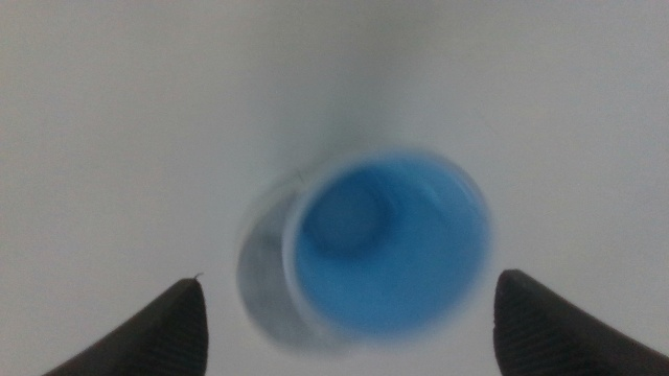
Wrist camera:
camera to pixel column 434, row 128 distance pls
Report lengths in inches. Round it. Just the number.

10

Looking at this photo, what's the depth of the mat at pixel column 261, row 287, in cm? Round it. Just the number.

23

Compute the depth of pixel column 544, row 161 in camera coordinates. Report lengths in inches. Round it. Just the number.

10

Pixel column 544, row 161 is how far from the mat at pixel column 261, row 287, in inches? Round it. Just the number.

6

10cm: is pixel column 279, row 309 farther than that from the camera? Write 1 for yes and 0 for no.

1

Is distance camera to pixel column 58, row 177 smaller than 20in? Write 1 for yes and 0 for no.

1

